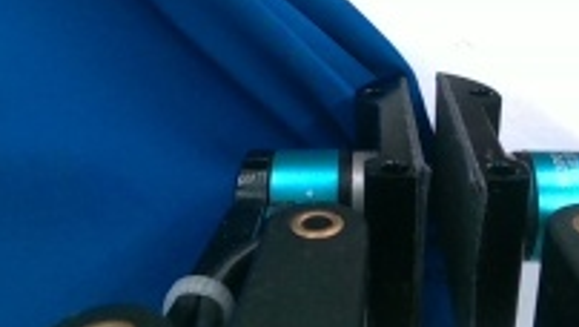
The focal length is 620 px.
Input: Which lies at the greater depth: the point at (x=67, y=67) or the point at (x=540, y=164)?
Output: the point at (x=67, y=67)
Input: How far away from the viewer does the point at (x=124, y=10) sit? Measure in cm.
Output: around 15.6 centimetres
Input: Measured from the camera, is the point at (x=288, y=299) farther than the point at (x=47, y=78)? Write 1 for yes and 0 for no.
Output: 0
